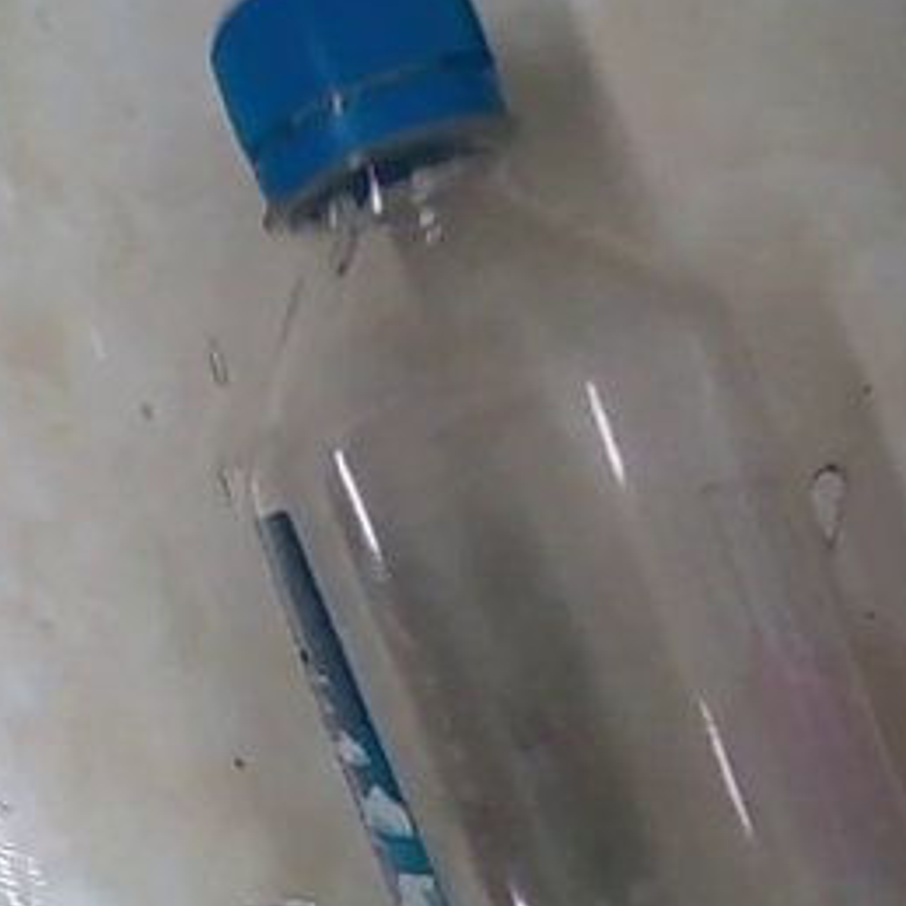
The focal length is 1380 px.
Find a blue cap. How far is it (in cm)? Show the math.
Location: (355, 57)
Edge pixels: (225, 107), (478, 23)
Span in the image = sqrt((478 - 225)^2 + (107 - 23)^2) = 267 px
Actual span ≈ 2.9 cm
Distance = focal length * actual span / span in the image = 1380 * 2.9 / 267 = 15.0 cm
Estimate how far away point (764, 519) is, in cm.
18.3
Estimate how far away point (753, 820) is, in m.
0.158
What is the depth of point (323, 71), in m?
0.142
